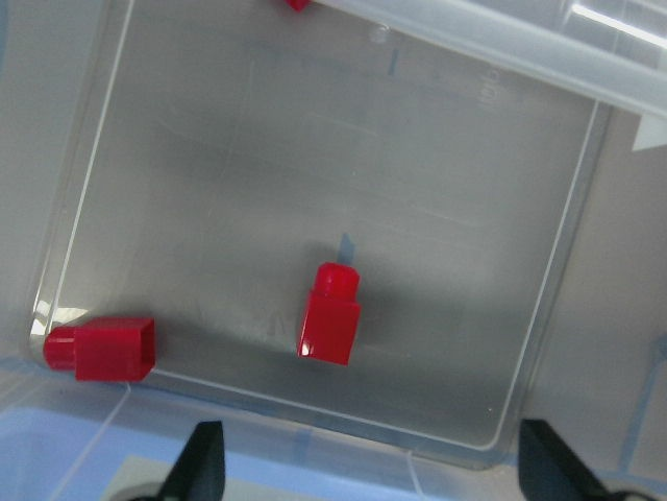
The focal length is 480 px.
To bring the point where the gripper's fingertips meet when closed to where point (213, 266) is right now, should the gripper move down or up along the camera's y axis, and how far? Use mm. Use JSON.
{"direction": "up", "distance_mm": 48}

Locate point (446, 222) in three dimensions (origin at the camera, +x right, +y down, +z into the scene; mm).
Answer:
(72, -18, 321)

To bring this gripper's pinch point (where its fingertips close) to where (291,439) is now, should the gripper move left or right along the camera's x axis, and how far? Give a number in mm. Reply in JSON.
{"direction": "left", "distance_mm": 42}

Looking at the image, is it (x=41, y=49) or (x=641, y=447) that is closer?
(x=41, y=49)

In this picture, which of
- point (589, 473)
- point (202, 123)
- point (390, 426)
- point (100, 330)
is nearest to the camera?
point (589, 473)

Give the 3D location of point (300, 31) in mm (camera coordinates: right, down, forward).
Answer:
(-23, -137, 303)

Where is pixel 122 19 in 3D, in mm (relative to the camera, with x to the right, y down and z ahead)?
(-131, -140, 291)

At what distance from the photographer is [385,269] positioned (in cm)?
31.9

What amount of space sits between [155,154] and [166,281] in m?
0.079

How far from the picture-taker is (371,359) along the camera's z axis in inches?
12.72

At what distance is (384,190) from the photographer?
315 mm

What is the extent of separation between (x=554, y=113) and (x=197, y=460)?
308 millimetres

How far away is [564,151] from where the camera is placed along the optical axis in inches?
12.86

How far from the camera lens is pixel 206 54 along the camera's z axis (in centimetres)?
29.8

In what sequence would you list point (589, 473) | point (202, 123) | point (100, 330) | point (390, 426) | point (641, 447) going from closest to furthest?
point (589, 473) → point (100, 330) → point (202, 123) → point (390, 426) → point (641, 447)

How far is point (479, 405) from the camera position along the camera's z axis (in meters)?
0.334

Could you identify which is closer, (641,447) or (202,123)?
(202,123)

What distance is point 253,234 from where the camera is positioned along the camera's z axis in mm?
309

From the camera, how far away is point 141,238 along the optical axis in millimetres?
301

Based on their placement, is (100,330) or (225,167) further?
(225,167)

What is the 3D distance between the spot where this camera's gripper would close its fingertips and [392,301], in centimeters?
16.5

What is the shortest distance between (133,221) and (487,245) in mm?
230

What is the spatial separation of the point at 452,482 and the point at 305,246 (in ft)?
0.605

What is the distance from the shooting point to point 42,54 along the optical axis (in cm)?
28.8

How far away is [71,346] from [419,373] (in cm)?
21.6

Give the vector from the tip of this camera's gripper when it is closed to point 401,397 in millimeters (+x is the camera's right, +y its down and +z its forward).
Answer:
(31, 41, 167)

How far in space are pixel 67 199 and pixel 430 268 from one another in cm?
23.4
